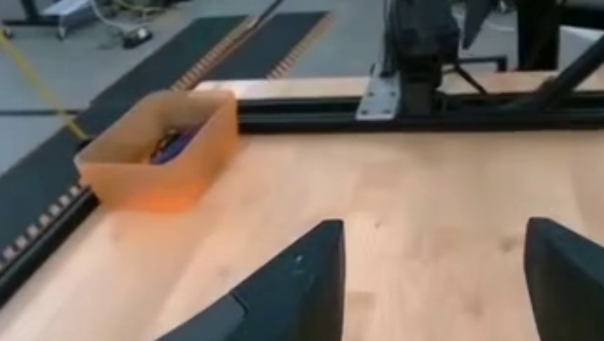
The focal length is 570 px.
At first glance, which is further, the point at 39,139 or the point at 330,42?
the point at 330,42

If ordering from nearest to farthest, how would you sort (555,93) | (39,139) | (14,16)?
(555,93) → (39,139) → (14,16)

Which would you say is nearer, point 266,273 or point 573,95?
point 266,273

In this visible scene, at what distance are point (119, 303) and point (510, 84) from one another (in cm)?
57.3

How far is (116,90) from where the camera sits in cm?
330.8

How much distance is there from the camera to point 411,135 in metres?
0.713

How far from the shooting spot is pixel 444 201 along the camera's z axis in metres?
0.583

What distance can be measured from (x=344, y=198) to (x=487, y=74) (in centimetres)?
34.7

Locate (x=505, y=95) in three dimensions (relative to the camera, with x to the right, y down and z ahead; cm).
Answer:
(26.9, -9.9, 71.8)

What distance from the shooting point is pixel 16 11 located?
191.81 inches

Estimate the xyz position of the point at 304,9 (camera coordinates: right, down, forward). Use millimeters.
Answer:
(28, -1173, 4127)

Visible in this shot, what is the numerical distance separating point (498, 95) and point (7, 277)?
589mm

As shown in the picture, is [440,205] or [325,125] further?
[325,125]

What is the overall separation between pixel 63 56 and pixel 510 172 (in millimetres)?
3883

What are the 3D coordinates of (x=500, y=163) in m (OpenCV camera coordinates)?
(0.227, -0.008, 0.625)

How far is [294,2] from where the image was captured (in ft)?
14.091

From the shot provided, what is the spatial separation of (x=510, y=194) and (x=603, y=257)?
0.521 meters

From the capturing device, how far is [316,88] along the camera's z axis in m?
0.872

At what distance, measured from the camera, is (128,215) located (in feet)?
2.184

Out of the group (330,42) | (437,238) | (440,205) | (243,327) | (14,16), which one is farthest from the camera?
(14,16)

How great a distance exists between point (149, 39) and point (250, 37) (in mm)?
756

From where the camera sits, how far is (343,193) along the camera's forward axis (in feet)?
2.064

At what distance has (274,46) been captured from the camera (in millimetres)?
3526
